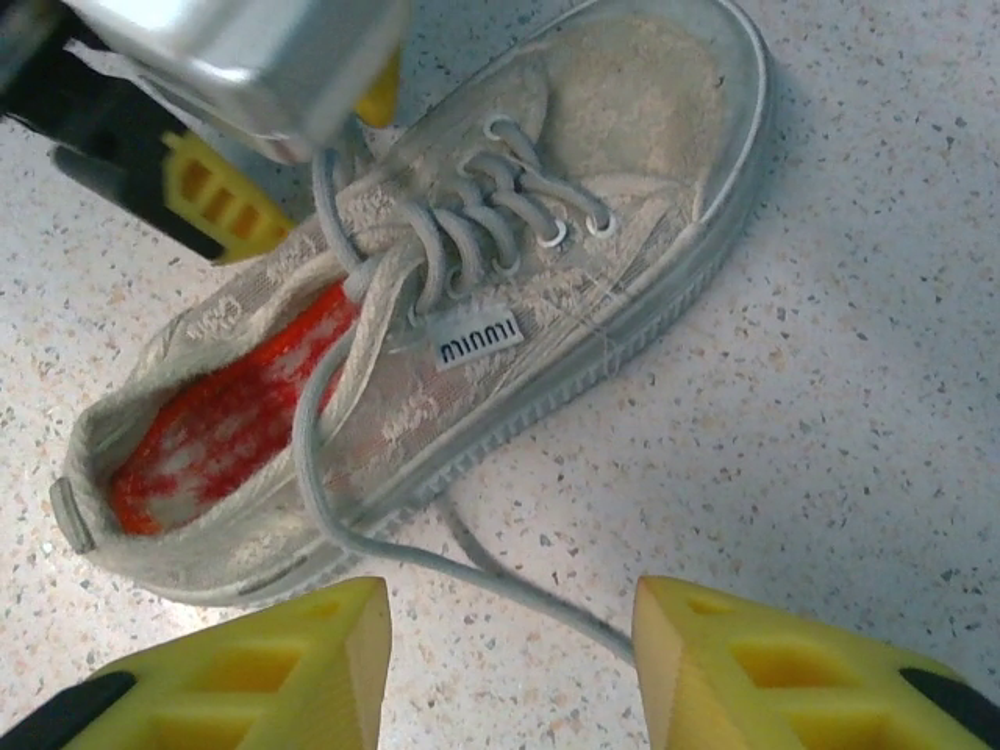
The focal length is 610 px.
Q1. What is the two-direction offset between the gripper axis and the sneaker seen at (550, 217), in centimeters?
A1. right 1.2 cm; up 3.6 cm

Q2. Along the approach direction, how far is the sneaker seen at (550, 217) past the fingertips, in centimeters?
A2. ~11.4 cm

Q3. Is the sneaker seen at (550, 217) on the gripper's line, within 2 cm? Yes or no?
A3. no

